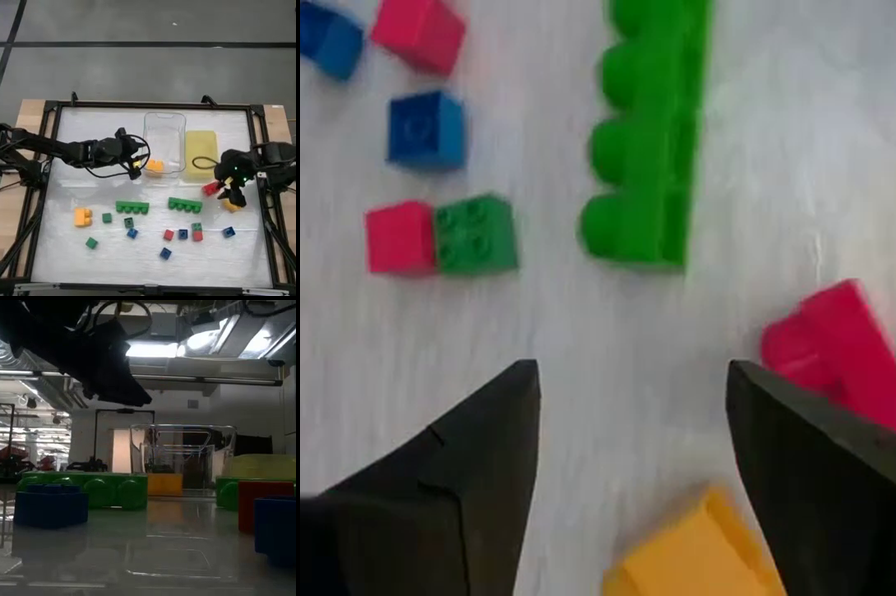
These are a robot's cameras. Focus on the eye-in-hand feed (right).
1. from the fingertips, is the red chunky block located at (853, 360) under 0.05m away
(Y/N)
N
